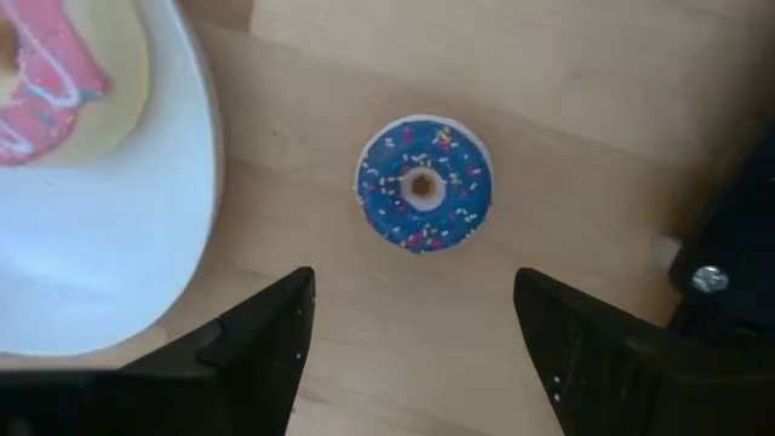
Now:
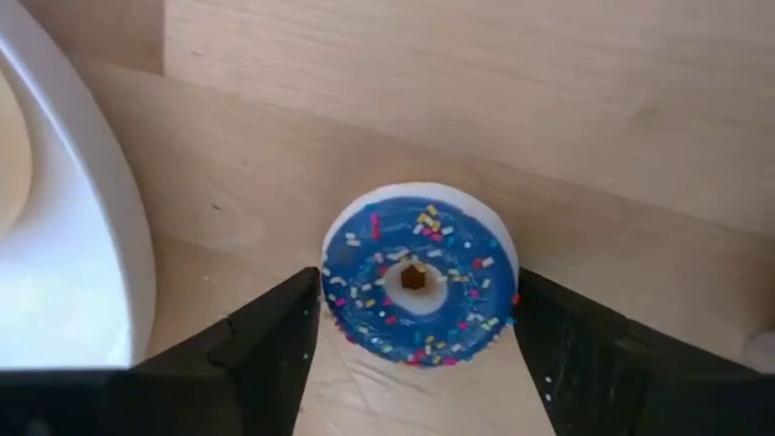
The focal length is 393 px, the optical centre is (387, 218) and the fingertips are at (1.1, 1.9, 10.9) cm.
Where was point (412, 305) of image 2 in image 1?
[417, 203]
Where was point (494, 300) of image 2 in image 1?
[476, 199]
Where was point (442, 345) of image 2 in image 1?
[435, 231]
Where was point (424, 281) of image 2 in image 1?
[429, 187]
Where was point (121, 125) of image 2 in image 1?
[217, 72]
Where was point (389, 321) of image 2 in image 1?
[400, 209]
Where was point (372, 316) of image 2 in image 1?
[390, 203]
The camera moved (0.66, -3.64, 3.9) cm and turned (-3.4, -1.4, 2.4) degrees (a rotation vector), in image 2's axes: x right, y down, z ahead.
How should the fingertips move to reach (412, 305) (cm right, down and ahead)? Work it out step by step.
In image 1: (417, 203)
Lens distortion: small
With the camera's turn undone = (417, 203) rotated by (3.4, 1.4, -2.4) degrees = (426, 178)
Parallax in y = 178 − 305 = -127 px
Pixels from centre = 178 − 218 = -40 px
Depth = (focal length × move down − pixels from centre × move ahead) ÷ parallax = (393 × (-3.64) − (-40) × 3.9) ÷ (-127) = (-1430.52 − (-156)) ÷ (-127) = -1274.52 ÷ (-127) = 10.0 cm
Right of the camera = (x − centre x) × depth ÷ focal length = (412 − 387) × 10.0 ÷ 393 = 0.6 cm
Down from the camera = (y − centre y) × depth ÷ focal length = (305 − 218) × 10.0 ÷ 393 = 2.2 cm
From the fingertips = (right, down, depth) − fingertips = (0.6, 2.2, 10.0) − (1.1, 1.9, 10.9) = (-0.5, 0.3, -0.9) cm
If I closed now, would that point be between the fingertips? yes
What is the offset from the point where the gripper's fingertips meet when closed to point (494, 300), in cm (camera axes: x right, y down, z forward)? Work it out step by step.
In image 1: (476, 199)
Lens distortion: small
With the camera's turn undone = (476, 199) rotated by (3.4, 1.4, -2.4) degrees = (485, 171)
Parallax in y = 171 − 300 = -129 px
Pixels from centre = 171 − 218 = -47 px
Depth = (focal length × move down − pixels from centre × move ahead) ÷ parallax = (393 × (-3.64) − (-47) × 3.9) ÷ (-129) = (-1430.52 − (-183.3)) ÷ (-129) = -1247.22 ÷ (-129) = 9.7 cm
Right of the camera = (x − centre x) × depth ÷ focal length = (494 − 387) × 9.7 ÷ 393 = 2.6 cm
Down from the camera = (y − centre y) × depth ÷ focal length = (300 − 218) × 9.7 ÷ 393 = 2.0 cm
From the fingertips = (right, down, depth) − fingertips = (2.6, 2.0, 9.7) − (1.1, 1.9, 10.9) = (1.5, 0.1, -1.2) cm
If I closed now, would that point be between the fingertips? yes
